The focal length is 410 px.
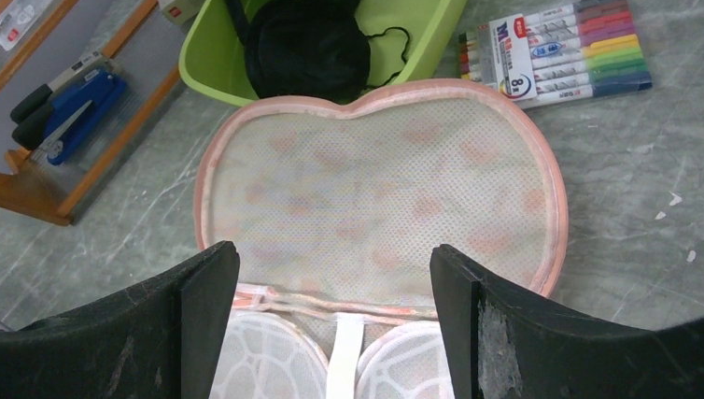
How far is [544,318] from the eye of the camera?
0.251 ft

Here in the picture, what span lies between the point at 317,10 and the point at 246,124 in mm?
154

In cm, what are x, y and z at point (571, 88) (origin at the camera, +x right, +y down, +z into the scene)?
(18.0, -9.1, 33.2)

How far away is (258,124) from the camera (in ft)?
1.14

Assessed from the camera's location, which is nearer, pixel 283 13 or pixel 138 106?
pixel 283 13

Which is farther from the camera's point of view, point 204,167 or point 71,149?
point 71,149

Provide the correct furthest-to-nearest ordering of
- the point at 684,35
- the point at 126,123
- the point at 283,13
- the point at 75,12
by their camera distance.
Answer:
the point at 75,12 → the point at 126,123 → the point at 283,13 → the point at 684,35

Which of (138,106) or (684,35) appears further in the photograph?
(138,106)

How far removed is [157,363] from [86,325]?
0.02 m

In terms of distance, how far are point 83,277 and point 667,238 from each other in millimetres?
579

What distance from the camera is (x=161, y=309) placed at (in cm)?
8.9

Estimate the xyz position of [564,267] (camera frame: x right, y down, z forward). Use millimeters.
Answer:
(155, 50, 295)

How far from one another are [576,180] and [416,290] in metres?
0.15

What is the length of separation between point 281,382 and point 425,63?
288 mm

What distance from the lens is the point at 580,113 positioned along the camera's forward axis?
331 mm

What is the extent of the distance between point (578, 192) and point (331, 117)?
0.20 m

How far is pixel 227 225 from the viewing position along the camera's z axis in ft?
1.24

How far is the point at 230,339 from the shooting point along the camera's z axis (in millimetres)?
351

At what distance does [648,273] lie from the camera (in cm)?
27.4

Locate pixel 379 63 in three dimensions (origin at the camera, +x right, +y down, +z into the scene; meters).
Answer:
(0.029, -0.142, 0.424)

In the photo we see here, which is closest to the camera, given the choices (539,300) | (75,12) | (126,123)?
(539,300)

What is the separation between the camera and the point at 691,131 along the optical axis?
297mm

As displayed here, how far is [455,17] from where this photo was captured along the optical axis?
0.35 metres
